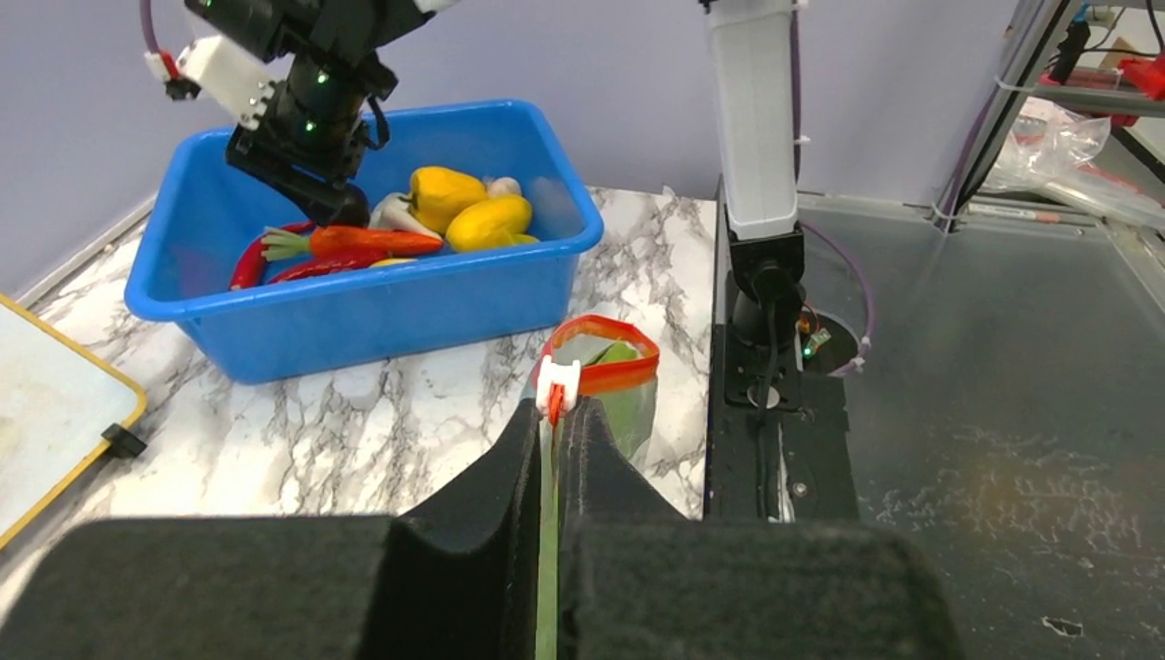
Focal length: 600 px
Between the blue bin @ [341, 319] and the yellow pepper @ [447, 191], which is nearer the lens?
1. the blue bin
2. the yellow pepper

1

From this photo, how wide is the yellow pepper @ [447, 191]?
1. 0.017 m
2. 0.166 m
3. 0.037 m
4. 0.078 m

4

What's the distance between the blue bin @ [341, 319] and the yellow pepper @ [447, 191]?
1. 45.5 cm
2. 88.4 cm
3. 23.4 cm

3

